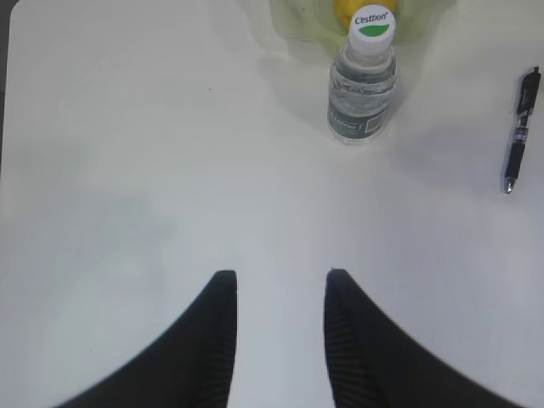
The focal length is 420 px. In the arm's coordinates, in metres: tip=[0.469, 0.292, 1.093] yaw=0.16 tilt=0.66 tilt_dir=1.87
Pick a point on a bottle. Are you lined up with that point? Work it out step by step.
Bottle: pixel (363, 71)
Spot straight below the gripper: (308, 309)
Gap right in the picture ≈ 0.049 m
Gap up in the picture ≈ 0.180 m
Picture right, in the arm's axes = (cos(yaw), sin(yaw)) = (cos(0.16), sin(0.16)) = (0.987, 0.159)
Picture up, in the arm's axes = (-sin(yaw), cos(yaw)) = (-0.159, 0.987)
Move = gap right · picture right + gap up · picture up = 0.049 · (0.987, 0.159) + 0.180 · (-0.159, 0.987) = (0.020, 0.185) m
Target = tip + move = (0.469, 0.292) + (0.020, 0.185) = (0.489, 0.477) m
Distance to move = √(0.020² + 0.185²) = 0.186 m
Lined up (within 0.02 m)? 0.186 ≥ 0.02, so no
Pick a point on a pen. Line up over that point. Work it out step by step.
Pen: pixel (531, 81)
Spot straight below the gripper: (308, 309)
Gap right in the picture ≈ 0.238 m
Gap up in the picture ≈ 0.235 m
Picture right, in the arm's axes = (cos(yaw), sin(yaw)) = (cos(0.16), sin(0.16)) = (0.987, 0.159)
Picture up, in the arm's axes = (-sin(yaw), cos(yaw)) = (-0.159, 0.987)
Move = gap right · picture right + gap up · picture up = 0.238 · (0.987, 0.159) + 0.235 · (-0.159, 0.987) = (0.198, 0.270) m
Target = tip + move = (0.469, 0.292) + (0.198, 0.270) = (0.667, 0.562) m
Distance to move = √(0.198² + 0.270²) = 0.335 m
Lined up to begin with (within 0.02 m)? 0.335 ≥ 0.02, so no
